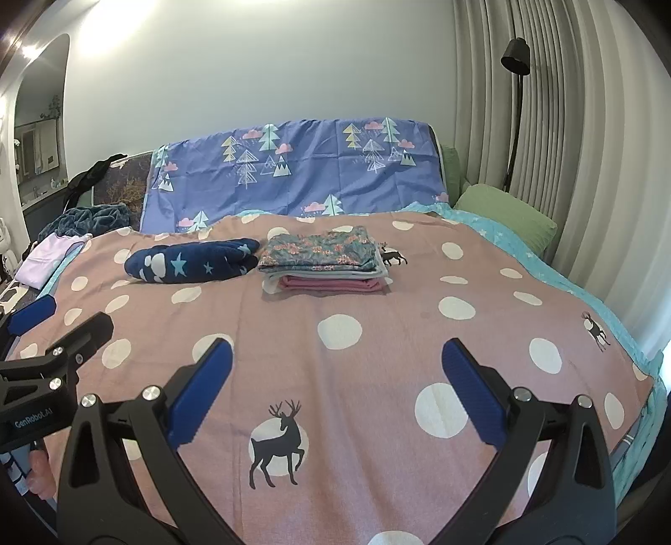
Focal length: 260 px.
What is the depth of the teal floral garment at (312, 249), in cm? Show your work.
Real size ~ 21.6 cm
Opposite edges: (265, 250), (376, 248)
Apparent size = sqrt((376 - 265)**2 + (250 - 248)**2) = 111 px
Distance = focal length * real size / apparent size = 260 * 21.6 / 111 = 50.6 cm
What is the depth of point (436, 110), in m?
1.26
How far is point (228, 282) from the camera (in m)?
0.52
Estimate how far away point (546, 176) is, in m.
0.75
